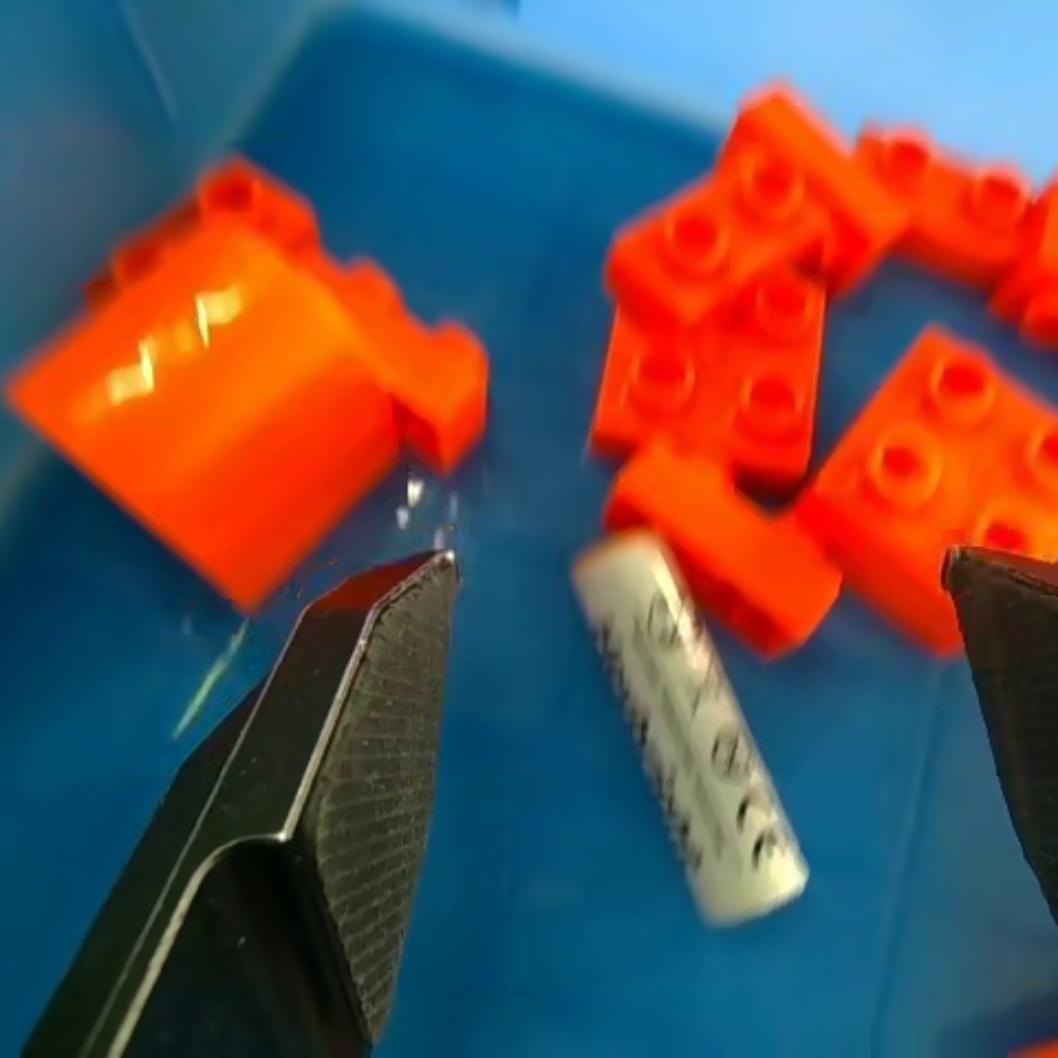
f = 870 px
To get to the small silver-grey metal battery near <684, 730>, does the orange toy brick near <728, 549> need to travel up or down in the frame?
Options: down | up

down

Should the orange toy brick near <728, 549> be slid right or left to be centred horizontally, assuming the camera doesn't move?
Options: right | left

left

